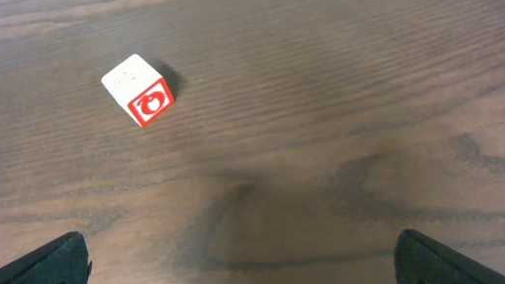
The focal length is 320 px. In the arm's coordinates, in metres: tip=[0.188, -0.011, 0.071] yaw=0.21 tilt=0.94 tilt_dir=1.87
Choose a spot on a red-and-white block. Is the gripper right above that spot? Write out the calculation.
Red-and-white block: pixel (136, 84)
Where the gripper would land: (254, 281)
Gap right in the image ≈ -0.070 m
Gap up in the image ≈ 0.111 m
Image right, in the arm's axes = (cos(yaw), sin(yaw)) = (cos(0.21), sin(0.21)) = (0.978, 0.208)
Image up, in the arm's axes = (-sin(yaw), cos(yaw)) = (-0.208, 0.978)
Move = gap right × image right + gap up × image up = -0.070 × (0.978, 0.208) + 0.111 × (-0.208, 0.978) = (-0.092, 0.094) m
Goal = tip + move = (0.188, -0.011) + (-0.092, 0.094) = (0.096, 0.083) m
Length of the move = √((-0.092)² + 0.094²) = 0.132 m
Lined up (within 0.02 m)? 0.132 ≥ 0.02, so no
